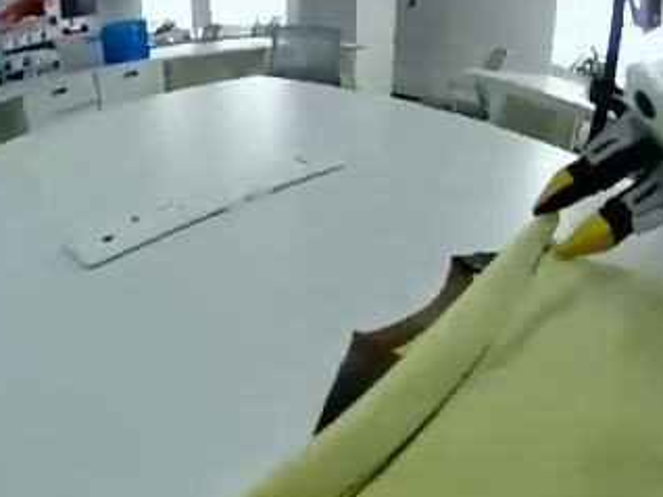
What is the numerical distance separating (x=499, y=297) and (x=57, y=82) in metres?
2.23

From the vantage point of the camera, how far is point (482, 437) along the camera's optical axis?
0.18 m

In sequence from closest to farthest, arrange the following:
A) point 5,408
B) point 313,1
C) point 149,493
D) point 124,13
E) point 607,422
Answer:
point 149,493 → point 5,408 → point 607,422 → point 313,1 → point 124,13

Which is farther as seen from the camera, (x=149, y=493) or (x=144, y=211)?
(x=144, y=211)

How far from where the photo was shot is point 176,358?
21.4 centimetres

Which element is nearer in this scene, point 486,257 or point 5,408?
point 5,408

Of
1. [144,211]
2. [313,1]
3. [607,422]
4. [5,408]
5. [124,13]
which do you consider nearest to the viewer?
[5,408]

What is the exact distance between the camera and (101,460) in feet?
0.51

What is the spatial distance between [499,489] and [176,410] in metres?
0.15

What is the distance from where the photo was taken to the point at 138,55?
7.053ft

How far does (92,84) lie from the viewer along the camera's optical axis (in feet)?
6.20

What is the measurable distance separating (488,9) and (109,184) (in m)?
4.59

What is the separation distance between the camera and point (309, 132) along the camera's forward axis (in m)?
0.59

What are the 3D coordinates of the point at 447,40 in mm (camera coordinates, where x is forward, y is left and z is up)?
(4226, -1277, 2230)

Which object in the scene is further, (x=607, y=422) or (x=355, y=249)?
(x=355, y=249)

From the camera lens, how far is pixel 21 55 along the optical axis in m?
4.06

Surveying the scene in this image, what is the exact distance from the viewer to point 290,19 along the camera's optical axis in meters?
4.36

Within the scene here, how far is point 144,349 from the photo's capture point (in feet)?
0.71

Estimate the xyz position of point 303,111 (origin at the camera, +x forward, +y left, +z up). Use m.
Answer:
(0.719, 0.040, 0.231)

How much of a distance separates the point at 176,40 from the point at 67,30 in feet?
4.17

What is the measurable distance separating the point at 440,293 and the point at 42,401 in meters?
0.24

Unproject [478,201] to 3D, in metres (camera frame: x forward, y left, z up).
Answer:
(0.429, -0.148, 0.051)

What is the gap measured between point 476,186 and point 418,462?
1.186 feet
